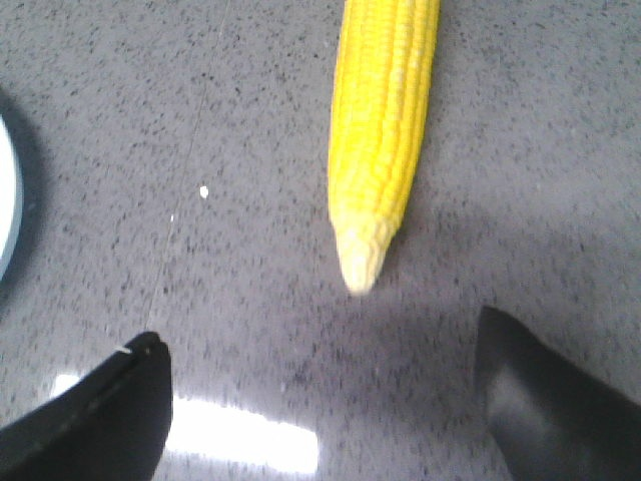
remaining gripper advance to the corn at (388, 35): 15.9 cm
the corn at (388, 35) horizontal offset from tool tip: Right: 3.0 cm
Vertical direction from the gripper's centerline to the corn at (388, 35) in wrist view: Up
